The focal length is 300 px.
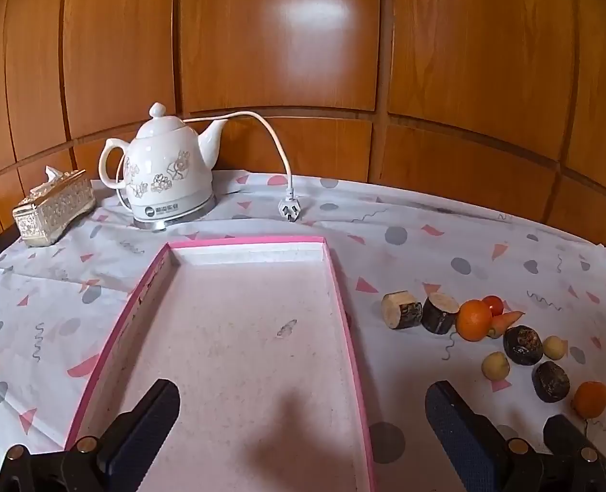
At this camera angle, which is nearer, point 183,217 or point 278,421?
point 278,421

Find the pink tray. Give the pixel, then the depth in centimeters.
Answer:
(351, 374), 17.6 centimeters

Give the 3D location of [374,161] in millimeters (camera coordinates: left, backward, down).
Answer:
(-127, -511, -156)

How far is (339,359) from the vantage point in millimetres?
213

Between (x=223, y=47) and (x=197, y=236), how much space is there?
361 millimetres

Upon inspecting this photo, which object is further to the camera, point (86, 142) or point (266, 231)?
point (86, 142)

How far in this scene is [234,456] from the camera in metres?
0.143

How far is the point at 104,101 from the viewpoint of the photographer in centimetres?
51.0

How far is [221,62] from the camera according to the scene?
1.484 feet

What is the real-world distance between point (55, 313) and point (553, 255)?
708mm

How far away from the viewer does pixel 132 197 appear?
405mm

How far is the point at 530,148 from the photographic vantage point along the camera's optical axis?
41.2cm

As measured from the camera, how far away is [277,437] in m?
0.157

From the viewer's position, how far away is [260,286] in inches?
11.51

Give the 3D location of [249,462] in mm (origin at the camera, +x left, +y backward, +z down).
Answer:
(33, -140, 128)

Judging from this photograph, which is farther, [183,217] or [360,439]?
[183,217]

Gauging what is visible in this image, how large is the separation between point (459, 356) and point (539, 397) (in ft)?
0.308

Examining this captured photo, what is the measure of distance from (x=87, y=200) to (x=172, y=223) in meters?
0.277
